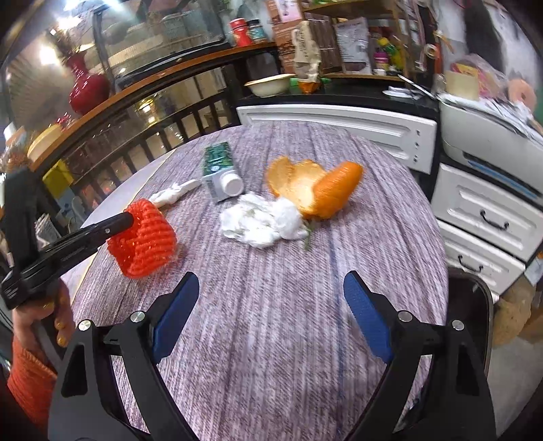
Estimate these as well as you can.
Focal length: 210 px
**Depth check: which is nearer the camera, the green carton at x=221, y=173 or the spot at x=283, y=183?
Options: the spot at x=283, y=183 | the green carton at x=221, y=173**
the spot at x=283, y=183

**In terms of distance to the camera, which is greater: the spot at x=173, y=142 or the spot at x=287, y=167?
Options: the spot at x=173, y=142 | the spot at x=287, y=167**
the spot at x=173, y=142

**Based on this photo, what's the distance between the white tissue wad at x=261, y=221 and the green carton at x=221, y=173?
Options: 168 millimetres | 272 millimetres | 104 millimetres | 64 millimetres**
104 millimetres

**what is distance of the spot at x=315, y=300 to the camera
Options: 316 millimetres | 159 millimetres | 80 millimetres**
159 millimetres

